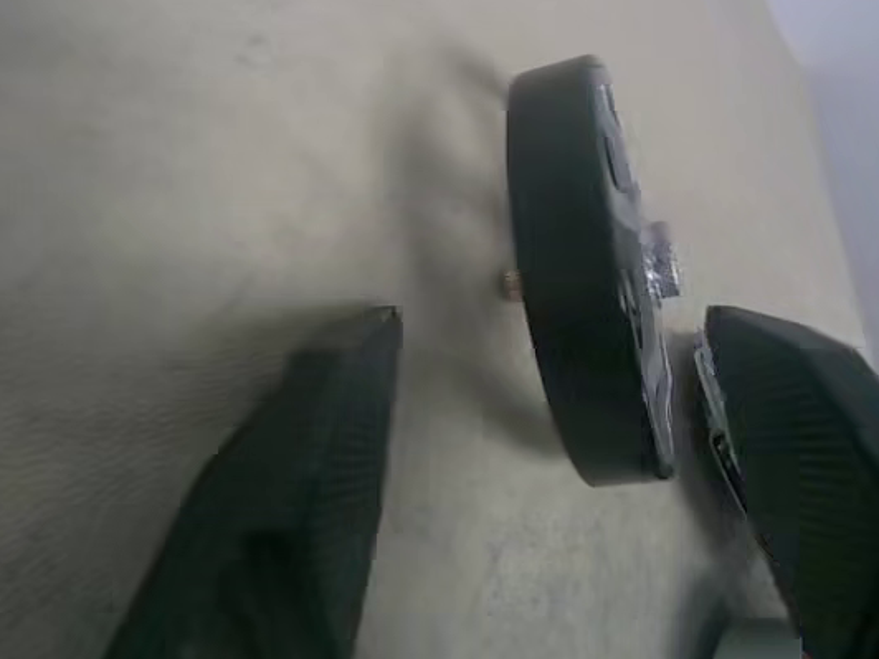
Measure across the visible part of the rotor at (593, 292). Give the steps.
Real span: about 7.0 cm
Edges: (533, 69), (644, 479)
Apparent span = sqrt((644 - 533)^2 + (479 - 69)^2) = 425 px
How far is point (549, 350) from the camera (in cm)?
9.4
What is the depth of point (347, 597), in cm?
7.5
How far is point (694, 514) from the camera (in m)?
0.18
